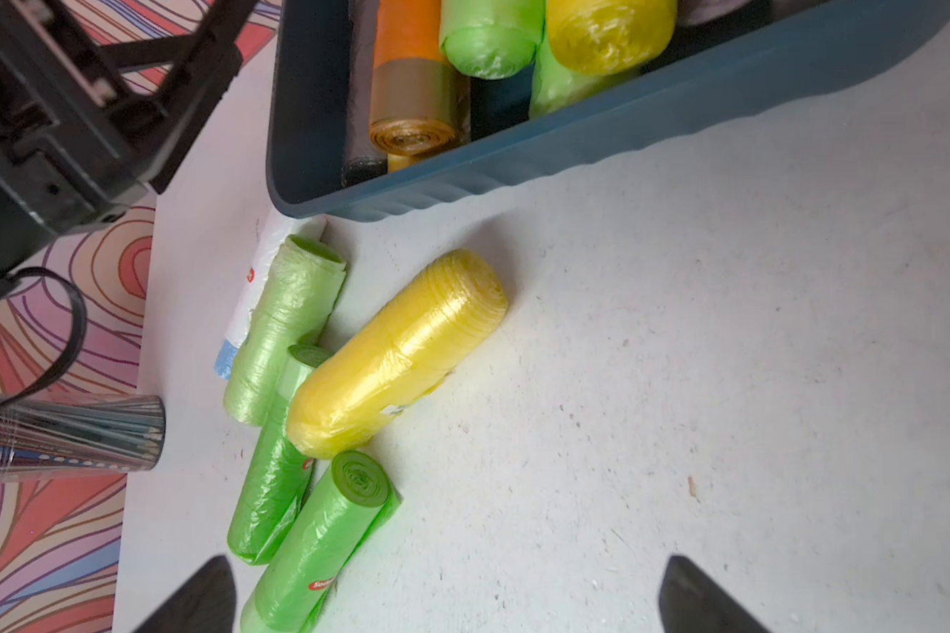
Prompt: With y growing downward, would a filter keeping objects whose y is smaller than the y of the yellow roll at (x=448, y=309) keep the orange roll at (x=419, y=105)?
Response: yes

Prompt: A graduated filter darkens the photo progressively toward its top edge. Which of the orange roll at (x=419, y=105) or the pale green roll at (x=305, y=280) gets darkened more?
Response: the orange roll

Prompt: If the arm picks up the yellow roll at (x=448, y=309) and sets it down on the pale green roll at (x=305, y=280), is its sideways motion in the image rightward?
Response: no

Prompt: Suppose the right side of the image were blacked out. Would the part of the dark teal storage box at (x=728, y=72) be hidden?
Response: yes

